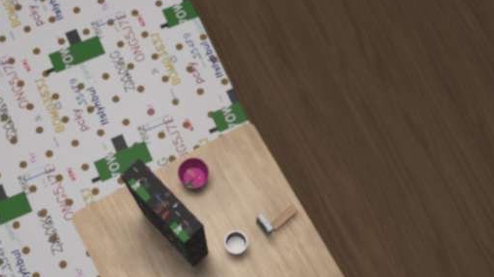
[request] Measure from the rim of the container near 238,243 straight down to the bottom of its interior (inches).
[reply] about 1.4 inches
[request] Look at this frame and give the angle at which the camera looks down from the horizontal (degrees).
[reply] about 71 degrees
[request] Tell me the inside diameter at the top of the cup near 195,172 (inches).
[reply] about 2.0 inches
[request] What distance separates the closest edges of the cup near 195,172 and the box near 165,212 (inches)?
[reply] about 1.8 inches
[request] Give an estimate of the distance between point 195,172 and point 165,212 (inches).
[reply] about 11.0 inches
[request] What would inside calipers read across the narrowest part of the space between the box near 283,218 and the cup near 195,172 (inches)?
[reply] about 5.1 inches
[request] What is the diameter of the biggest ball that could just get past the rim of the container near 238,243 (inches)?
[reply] about 1.4 inches
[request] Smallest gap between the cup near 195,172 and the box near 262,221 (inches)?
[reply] about 4.2 inches
